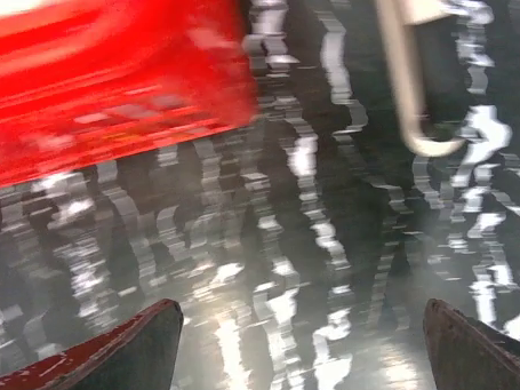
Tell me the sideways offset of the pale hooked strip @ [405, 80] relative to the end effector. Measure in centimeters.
Right: 6.6 centimetres
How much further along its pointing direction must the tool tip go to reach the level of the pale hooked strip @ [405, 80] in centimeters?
19.4 centimetres
